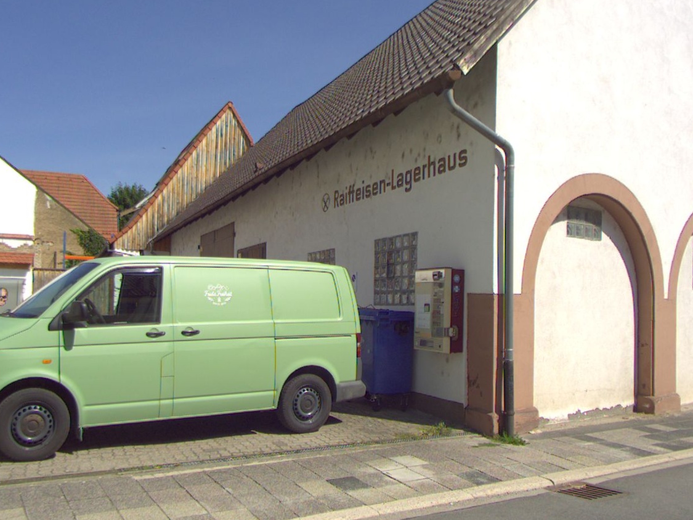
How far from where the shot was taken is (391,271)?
9238 millimetres

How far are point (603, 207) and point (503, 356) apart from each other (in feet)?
10.7

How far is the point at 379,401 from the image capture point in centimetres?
855

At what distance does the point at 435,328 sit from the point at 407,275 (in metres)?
1.28

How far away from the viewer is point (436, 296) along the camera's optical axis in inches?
305

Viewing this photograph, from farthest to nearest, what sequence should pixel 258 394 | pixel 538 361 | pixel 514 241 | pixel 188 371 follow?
pixel 538 361 → pixel 514 241 → pixel 258 394 → pixel 188 371

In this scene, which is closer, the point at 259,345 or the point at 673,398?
the point at 259,345

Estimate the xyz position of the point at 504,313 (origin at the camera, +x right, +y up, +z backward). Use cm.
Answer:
(182, -62, -734)

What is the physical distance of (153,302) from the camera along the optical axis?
6.15 meters

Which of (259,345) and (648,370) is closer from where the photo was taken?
(259,345)

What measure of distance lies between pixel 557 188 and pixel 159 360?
17.6 feet

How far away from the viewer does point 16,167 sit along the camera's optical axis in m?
35.3

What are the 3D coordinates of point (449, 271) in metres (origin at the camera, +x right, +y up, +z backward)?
(1.26, -0.15, -7.77)

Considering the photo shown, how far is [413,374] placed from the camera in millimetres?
8659

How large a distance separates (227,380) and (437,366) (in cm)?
305

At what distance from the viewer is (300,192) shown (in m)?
12.4

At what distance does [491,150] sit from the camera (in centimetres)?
751

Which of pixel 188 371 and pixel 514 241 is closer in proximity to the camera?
pixel 188 371

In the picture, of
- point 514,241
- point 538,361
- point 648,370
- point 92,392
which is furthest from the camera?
point 648,370

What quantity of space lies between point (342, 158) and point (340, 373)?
467cm

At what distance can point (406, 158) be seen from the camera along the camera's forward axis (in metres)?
9.03

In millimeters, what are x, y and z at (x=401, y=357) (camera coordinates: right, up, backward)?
(742, -1301, -8542)

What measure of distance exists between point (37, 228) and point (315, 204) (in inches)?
1187
